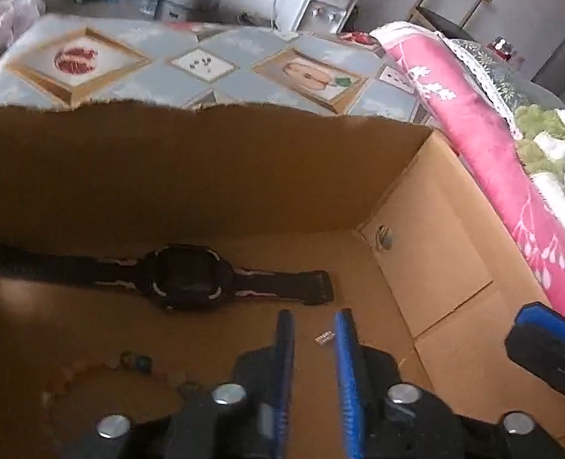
the black wristwatch at (185, 278) depth (from camera): 8.8 in.
extra depth of the spot at (554, 180) over the spot at (138, 159): 10.2 in.
which farther the pink blanket at (504, 166) vs the open cardboard box at (164, 172): The pink blanket.
the open cardboard box at (164, 172) distance from the pink blanket at (504, 166): 18.3 in.
depth reading for the spot at (484, 47): 27.5 in.
the spot at (406, 37) range from camera: 26.4 in.
d(the black wristwatch at (185, 278), the spot at (406, 37)): 27.4 in.
the spot at (138, 159)–the spot at (485, 50) distance: 31.2 in.
